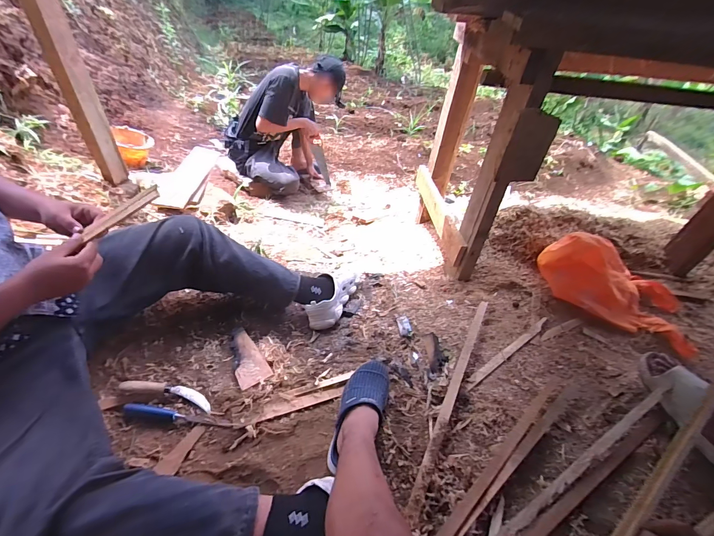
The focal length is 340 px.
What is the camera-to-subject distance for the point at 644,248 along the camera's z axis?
1294 mm

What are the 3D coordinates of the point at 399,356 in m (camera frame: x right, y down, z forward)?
(0.121, 0.249, 0.962)

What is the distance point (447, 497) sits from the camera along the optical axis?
695 mm

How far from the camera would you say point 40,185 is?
1.223 metres

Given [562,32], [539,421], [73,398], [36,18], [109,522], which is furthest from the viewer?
[36,18]

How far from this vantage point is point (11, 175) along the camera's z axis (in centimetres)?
118.2

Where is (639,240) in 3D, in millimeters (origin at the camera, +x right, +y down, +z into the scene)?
(1088, -105, 1309)

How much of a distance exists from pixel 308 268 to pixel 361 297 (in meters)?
0.291

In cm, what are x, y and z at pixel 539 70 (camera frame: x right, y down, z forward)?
(40.6, -43.9, 75.7)

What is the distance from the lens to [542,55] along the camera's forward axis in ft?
2.410

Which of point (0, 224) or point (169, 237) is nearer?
point (0, 224)

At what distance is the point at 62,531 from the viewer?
448 millimetres

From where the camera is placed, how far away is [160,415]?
766 millimetres

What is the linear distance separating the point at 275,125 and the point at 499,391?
180.0cm

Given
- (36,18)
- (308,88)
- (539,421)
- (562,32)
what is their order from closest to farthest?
1. (562,32)
2. (539,421)
3. (36,18)
4. (308,88)

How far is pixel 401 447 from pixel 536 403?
397mm

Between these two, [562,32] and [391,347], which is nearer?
[562,32]

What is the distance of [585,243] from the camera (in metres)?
1.066

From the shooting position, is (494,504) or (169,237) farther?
(169,237)

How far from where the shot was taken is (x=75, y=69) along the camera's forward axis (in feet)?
3.712

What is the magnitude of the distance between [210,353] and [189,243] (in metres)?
0.296

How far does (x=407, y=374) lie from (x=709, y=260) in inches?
52.27

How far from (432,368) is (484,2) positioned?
0.944m
